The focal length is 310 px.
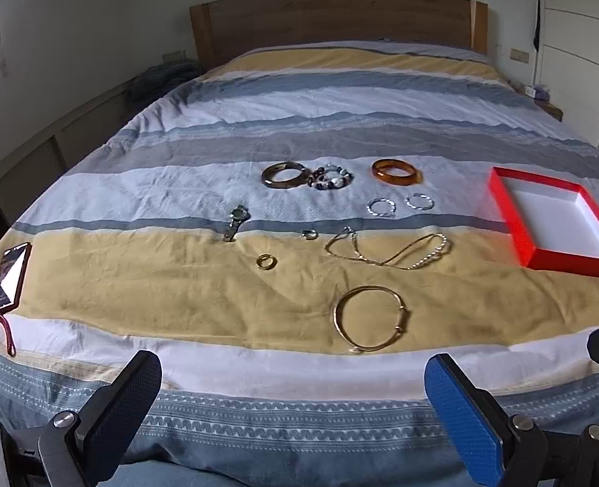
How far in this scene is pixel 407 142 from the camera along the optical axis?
574 millimetres

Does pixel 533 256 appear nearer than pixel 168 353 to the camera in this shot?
No

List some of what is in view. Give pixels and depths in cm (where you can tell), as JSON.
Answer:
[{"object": "wooden headboard", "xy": [331, 19], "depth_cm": 149.5}, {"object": "watch", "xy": [235, 218], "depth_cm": 42.2}, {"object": "empty red box", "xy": [560, 222]}, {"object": "gold chain necklace", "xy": [384, 263]}, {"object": "amber bangle", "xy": [396, 170]}, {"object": "beaded bracelet", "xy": [331, 176]}]

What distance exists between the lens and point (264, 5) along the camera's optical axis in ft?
4.790

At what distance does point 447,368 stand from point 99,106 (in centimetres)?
194.3

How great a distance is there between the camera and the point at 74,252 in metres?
0.377

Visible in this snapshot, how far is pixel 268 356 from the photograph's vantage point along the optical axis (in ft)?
0.861

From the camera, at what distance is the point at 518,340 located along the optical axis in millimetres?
243

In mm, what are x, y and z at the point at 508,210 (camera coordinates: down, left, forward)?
(-51, -294, 366)

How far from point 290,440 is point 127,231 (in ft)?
1.205

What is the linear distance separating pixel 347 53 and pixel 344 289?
142.9 cm

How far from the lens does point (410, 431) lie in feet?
0.598

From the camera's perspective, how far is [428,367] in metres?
0.102

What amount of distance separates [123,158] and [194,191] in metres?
0.332

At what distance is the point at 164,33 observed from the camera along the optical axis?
1577mm

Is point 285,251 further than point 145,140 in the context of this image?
No

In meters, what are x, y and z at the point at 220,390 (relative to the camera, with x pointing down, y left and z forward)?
(0.124, 0.067, 0.238)

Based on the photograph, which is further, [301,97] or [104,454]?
[301,97]
